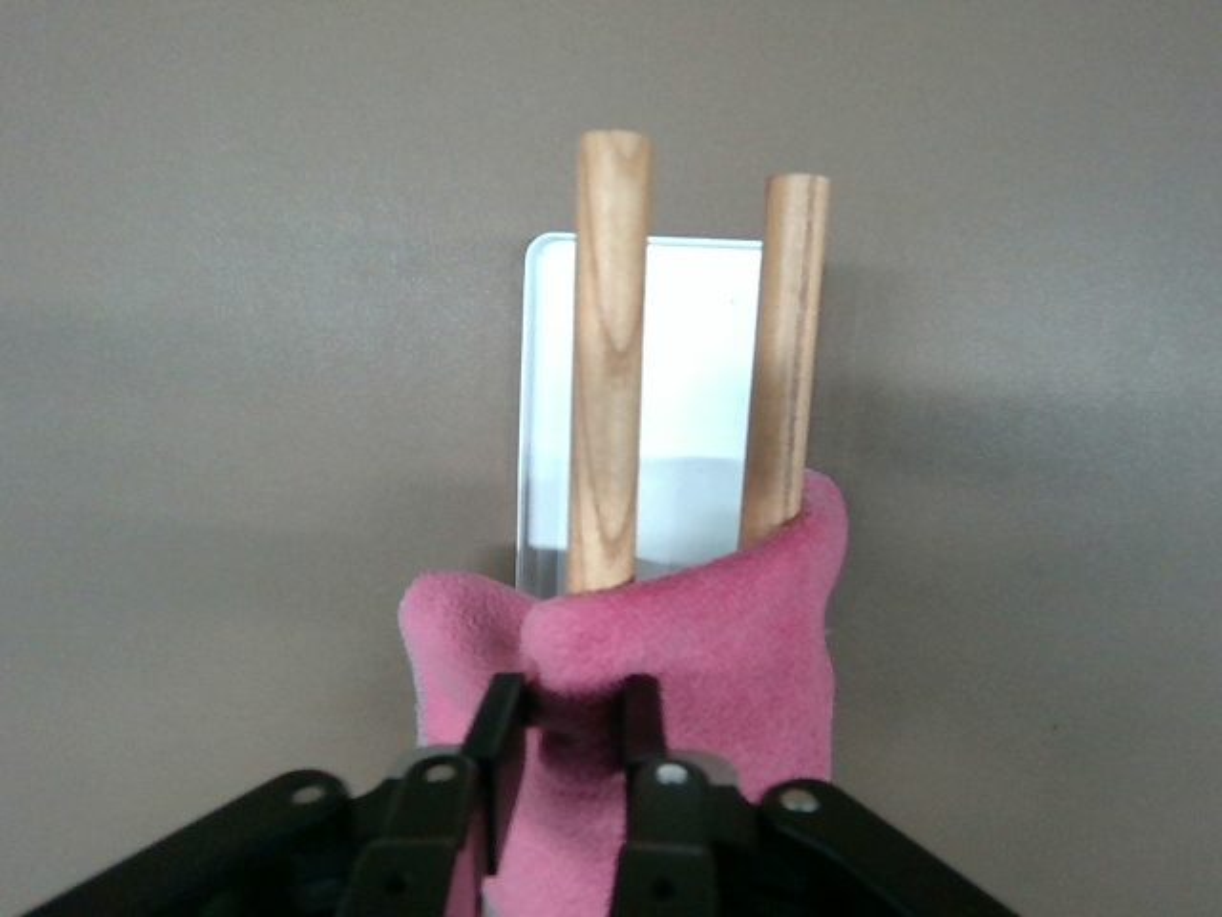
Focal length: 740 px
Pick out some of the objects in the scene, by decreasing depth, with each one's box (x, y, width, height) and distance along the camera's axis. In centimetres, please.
1. white plastic tray: [516, 233, 244, 365], 27.2 cm
2. wooden stick: [739, 174, 90, 372], 17.3 cm
3. wooden stick: [567, 132, 84, 460], 14.0 cm

